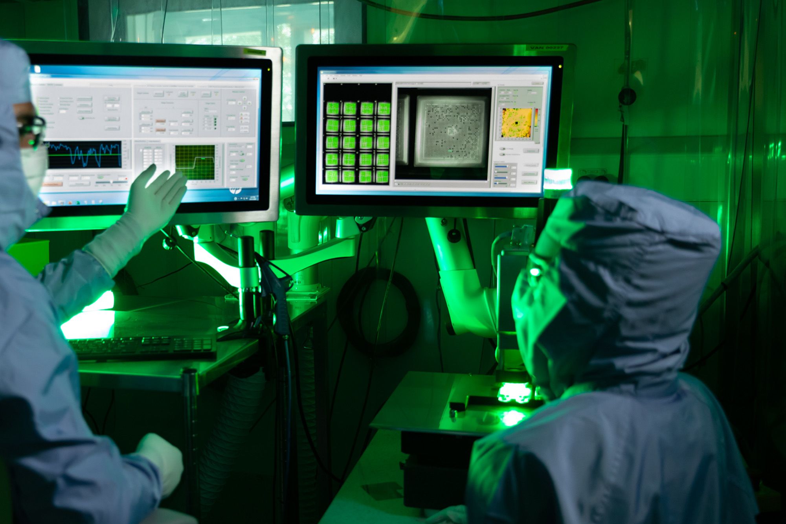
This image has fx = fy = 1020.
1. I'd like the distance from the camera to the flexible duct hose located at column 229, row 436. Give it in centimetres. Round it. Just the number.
222
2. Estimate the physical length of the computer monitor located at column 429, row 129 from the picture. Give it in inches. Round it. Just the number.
21
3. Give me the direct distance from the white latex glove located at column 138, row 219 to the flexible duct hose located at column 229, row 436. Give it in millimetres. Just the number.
553
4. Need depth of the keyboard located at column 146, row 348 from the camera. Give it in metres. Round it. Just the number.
1.87
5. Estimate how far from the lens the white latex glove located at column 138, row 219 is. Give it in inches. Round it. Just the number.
77
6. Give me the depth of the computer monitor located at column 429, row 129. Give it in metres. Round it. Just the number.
2.04
